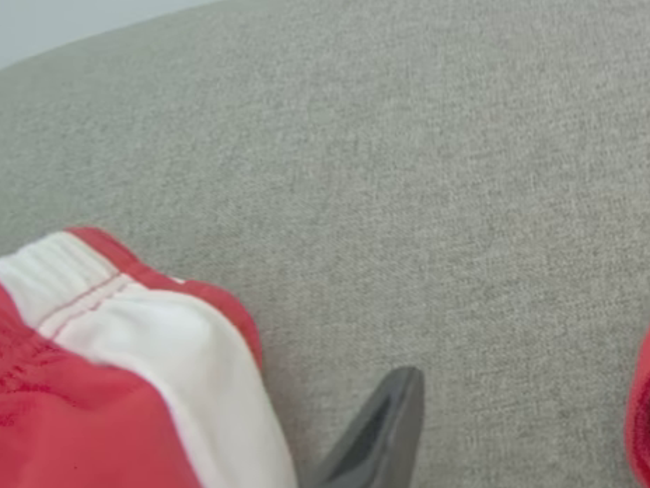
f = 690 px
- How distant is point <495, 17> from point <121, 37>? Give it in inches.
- Roughly 7.4 in.
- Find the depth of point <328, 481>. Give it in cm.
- It's about 8.2 cm away.
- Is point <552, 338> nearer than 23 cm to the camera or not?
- yes
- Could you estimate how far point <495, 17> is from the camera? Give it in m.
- Approximately 0.223 m.
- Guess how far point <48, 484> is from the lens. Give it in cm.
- The depth is 11.4 cm.
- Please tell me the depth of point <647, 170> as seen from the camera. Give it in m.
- About 0.153 m.
